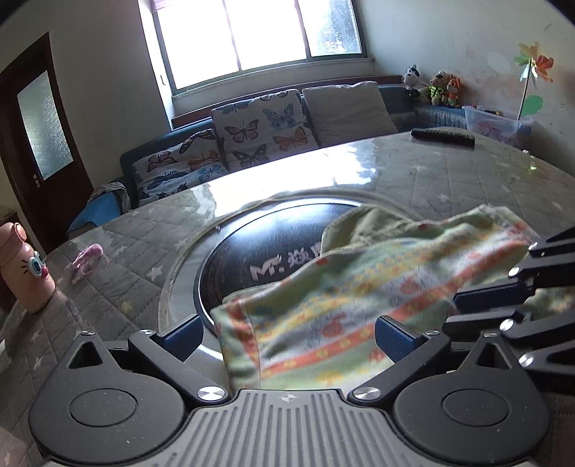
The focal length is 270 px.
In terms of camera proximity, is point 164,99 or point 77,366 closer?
point 77,366

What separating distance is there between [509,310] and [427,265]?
0.294ft

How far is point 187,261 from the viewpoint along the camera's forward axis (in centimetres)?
31.5

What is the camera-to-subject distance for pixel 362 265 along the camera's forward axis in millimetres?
215

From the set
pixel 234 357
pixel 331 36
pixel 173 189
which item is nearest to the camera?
pixel 234 357

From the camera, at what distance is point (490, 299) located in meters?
0.131

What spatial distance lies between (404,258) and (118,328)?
289 mm

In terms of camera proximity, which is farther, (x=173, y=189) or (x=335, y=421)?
(x=173, y=189)

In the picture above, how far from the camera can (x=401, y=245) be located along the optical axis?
21.9cm

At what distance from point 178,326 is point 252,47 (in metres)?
2.815

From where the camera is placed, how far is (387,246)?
222mm

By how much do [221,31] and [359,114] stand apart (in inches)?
64.97

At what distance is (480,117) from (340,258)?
1.629 m

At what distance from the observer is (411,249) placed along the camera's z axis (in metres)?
0.209

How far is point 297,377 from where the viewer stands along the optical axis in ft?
0.491

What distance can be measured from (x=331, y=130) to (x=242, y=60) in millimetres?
1340

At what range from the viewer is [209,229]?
1.206 feet

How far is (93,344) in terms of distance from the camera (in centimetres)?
7.3

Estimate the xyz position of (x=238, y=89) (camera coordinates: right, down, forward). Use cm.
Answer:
(-48.5, -149.4, 209.9)

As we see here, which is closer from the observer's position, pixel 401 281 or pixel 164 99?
pixel 401 281

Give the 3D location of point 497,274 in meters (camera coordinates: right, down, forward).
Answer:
(0.174, 0.020, 0.174)

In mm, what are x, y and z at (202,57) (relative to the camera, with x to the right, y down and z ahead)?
(-852, -1864, 1961)

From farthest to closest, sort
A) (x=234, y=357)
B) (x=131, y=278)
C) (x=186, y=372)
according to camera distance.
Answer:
(x=131, y=278), (x=234, y=357), (x=186, y=372)
